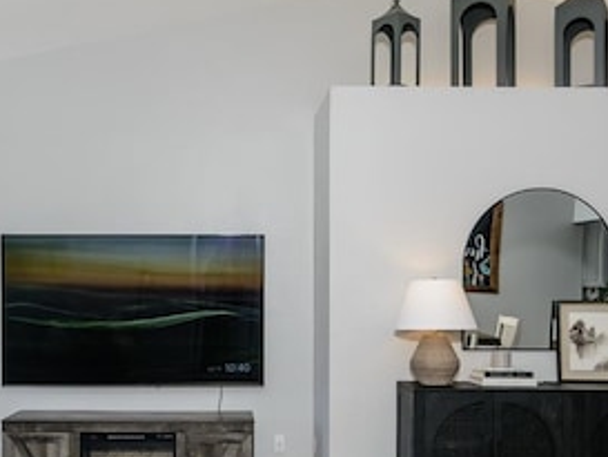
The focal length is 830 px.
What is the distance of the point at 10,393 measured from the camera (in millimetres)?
5224

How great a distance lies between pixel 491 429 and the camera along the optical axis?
440cm

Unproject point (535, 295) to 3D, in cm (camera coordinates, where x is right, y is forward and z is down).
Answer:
(127, 482, 37)

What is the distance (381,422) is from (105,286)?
1.87m

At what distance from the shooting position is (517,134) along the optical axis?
4.81 meters

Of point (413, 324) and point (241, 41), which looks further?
point (241, 41)

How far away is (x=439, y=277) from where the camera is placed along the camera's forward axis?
475cm

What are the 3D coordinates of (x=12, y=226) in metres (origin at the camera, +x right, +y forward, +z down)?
(-1.90, 5.26, -0.01)

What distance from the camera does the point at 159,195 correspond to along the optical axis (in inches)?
211

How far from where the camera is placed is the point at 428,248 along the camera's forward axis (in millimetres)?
4747

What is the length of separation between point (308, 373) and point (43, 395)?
1.72 m

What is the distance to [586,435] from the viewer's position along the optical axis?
4455 mm

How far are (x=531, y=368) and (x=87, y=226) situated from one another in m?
2.80

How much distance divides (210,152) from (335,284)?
4.44 feet

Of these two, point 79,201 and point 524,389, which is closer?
point 524,389

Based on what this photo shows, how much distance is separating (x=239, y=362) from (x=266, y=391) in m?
0.29

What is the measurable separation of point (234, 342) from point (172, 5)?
83.9 inches

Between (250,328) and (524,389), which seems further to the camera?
(250,328)

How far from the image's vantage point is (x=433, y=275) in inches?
187

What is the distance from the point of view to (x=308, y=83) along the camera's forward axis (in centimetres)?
550

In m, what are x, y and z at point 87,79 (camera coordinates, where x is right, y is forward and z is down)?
(-1.42, 5.36, -0.98)
